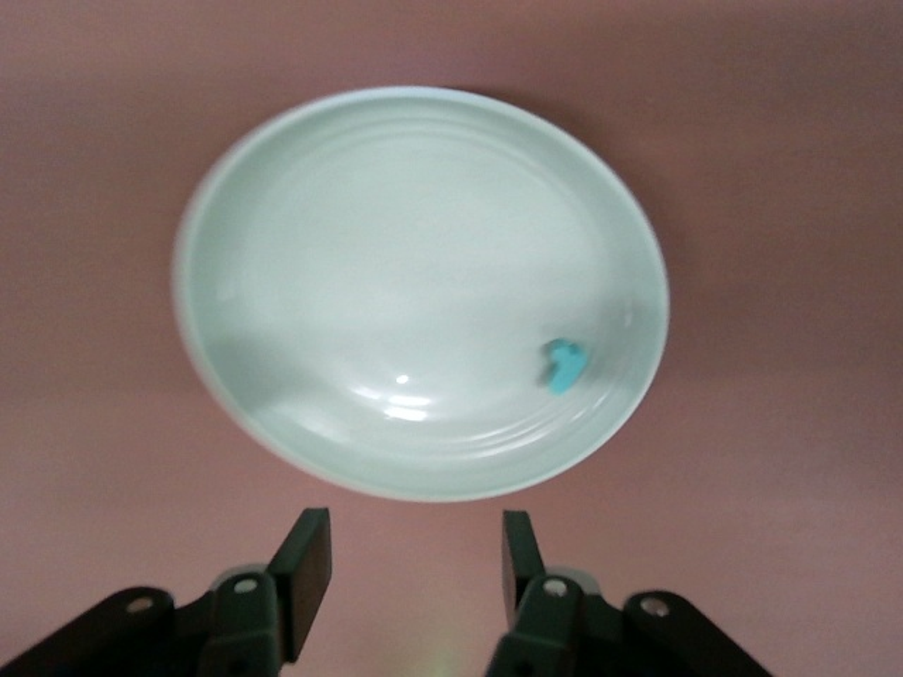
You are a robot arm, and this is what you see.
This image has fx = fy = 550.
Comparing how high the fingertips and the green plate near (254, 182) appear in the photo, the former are lower.
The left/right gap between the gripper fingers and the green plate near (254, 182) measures 6.7 cm left.
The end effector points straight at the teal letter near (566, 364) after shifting 6.3 cm right and 3.8 cm up.
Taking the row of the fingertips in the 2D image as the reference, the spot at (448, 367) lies above it.
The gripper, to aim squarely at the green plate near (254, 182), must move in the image up.
